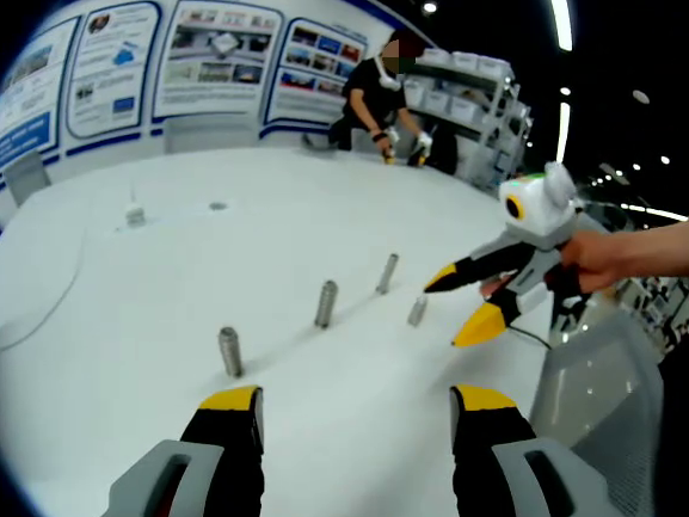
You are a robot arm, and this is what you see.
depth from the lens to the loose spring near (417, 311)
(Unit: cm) 31 centimetres
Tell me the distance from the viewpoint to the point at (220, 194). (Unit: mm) 505 millimetres
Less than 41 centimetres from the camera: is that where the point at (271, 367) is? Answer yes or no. yes
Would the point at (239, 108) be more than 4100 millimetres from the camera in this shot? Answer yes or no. no
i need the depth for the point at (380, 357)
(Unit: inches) 10 inches
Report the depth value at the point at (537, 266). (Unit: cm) 19 centimetres
